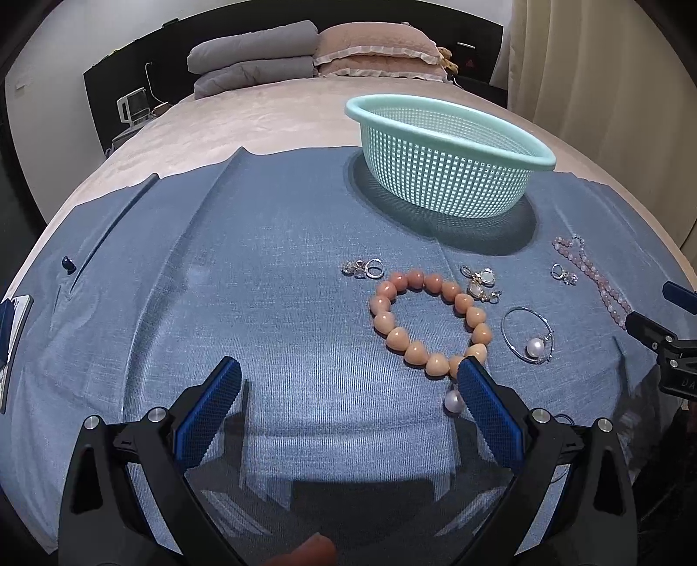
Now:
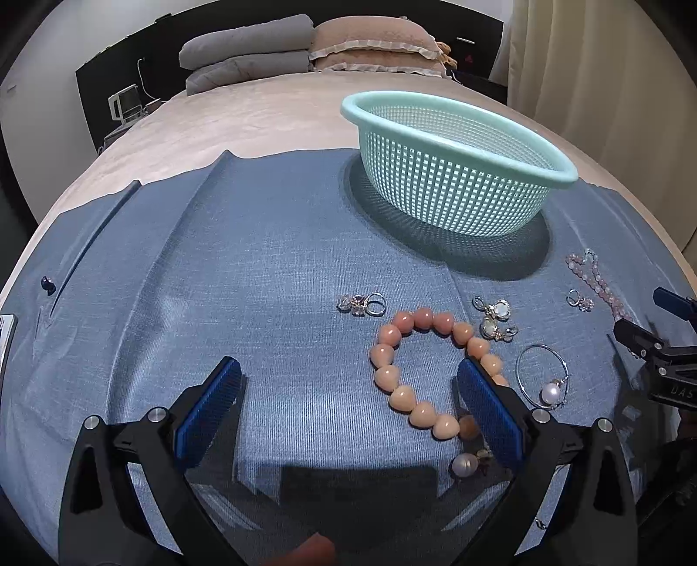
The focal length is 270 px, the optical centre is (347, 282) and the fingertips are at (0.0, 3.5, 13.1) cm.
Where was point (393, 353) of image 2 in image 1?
[389, 305]
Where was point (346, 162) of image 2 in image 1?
[350, 157]
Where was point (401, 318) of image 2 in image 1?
[397, 277]
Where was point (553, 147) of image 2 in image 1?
[535, 140]
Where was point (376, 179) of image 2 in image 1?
[376, 170]
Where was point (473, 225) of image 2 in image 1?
[463, 208]
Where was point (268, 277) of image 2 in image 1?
[282, 248]
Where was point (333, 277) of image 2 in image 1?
[339, 248]
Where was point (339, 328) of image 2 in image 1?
[343, 287]
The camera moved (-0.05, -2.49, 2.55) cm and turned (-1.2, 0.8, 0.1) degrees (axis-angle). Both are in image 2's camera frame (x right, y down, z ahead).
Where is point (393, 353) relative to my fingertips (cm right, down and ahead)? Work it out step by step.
In image 1: (389, 305)
Lens distortion: small
With the camera's turn undone = (389, 305) rotated by (1.2, -0.8, -0.1) degrees = (385, 299)
Disparity in y = 299 − 353 = -54 px
Pixels from centre = 299 − 282 = 17 px
Depth = (focal length × move down − pixels from centre × move ahead) / disparity = (270 × (-2.49) − 17 × 2.55) / (-54) = (-672.3 − 43.35) / (-54) = -715.65 / (-54) = 13.3 cm
Right of the camera = (x − centre x) × depth / focal length = (393 − 347) × 13.3 / 270 = 2.3 cm
Down from the camera = (y − centre y) × depth / focal length = (353 − 282) × 13.3 / 270 = 3.5 cm
Offset = (right, down, depth) − fingertips = (2.3, 3.5, 13.3) − (0.0, 3.5, 13.1) = (2.3, 0.0, 0.2) cm
Between the fingers? maybe
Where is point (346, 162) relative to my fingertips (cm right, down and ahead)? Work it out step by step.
In image 1: (350, 157)
Lens distortion: too large to triangulate
Estimated depth ≈ 25.2 cm
Right of the camera ≈ -0.1 cm
Down from the camera ≈ -12.1 cm
Offset = (right, down, depth) − fingertips = (-0.1, -12.1, 25.2) − (0.0, 3.5, 13.1) = (-0.1, -15.6, 12.1) cm
Between the fingers? no
